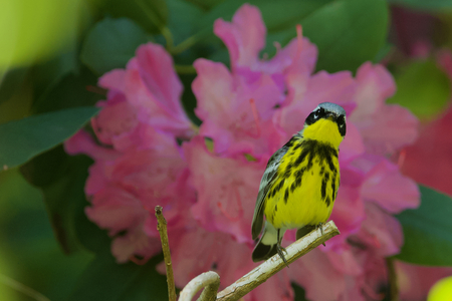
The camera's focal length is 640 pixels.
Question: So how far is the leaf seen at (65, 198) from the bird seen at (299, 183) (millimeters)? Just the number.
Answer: 212

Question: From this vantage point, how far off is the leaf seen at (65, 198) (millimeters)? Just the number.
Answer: 485

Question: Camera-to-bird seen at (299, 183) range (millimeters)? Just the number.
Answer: 348

